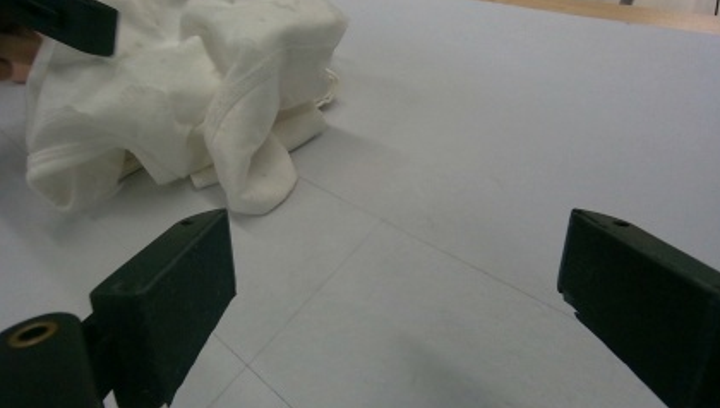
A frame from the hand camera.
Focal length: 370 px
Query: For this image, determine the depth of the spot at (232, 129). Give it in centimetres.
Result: Roughly 18.5 cm.
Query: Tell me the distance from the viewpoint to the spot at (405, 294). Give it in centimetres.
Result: About 16.5 cm.
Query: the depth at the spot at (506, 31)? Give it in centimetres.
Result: Estimated at 32.9 cm.
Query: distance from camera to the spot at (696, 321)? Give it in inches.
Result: 2.5 in from the camera.
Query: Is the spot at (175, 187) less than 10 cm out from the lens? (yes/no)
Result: no
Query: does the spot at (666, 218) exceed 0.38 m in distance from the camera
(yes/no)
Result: no
